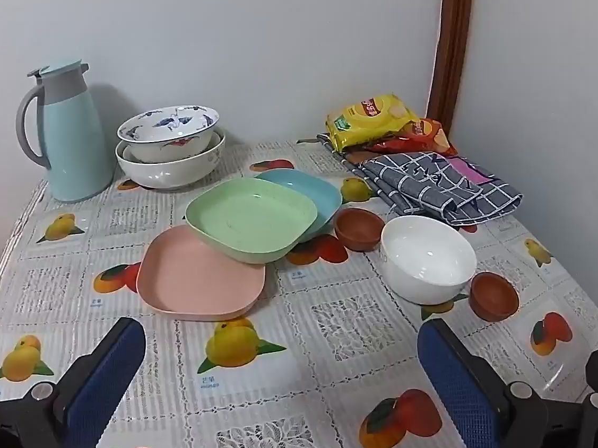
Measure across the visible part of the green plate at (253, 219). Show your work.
True span ≈ 13.8 cm
Edge pixels: (199, 195), (298, 239)
Span in pixels = √((298 − 199)² + (239 − 195)²) = 108 px
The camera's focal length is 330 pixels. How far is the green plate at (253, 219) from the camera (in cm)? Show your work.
Distance from the camera = focal length × true span / span in pixels = 330 × 13.8 / 108 = 42.2 cm
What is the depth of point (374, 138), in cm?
61.8
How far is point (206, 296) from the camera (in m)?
0.349
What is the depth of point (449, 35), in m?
0.641
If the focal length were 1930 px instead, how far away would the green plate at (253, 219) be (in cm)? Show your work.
Distance from the camera = focal length × true span / span in pixels = 1930 × 13.8 / 108 = 246.6 cm
